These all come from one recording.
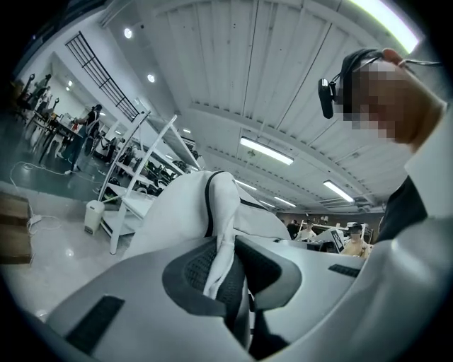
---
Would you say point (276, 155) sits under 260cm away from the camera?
yes
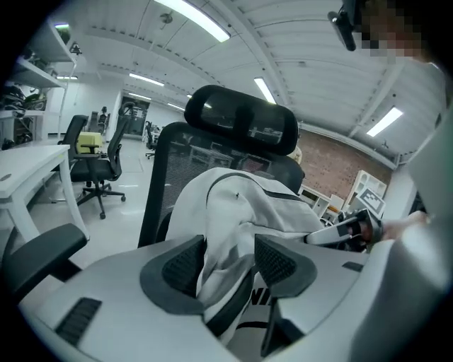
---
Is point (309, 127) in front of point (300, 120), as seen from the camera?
yes
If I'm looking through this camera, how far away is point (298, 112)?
around 266cm
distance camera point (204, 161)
around 35cm
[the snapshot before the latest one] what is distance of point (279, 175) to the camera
around 360cm
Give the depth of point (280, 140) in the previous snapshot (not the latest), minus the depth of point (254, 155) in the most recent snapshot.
153cm
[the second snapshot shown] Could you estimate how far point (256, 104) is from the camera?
around 30cm
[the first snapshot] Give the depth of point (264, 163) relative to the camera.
around 331cm
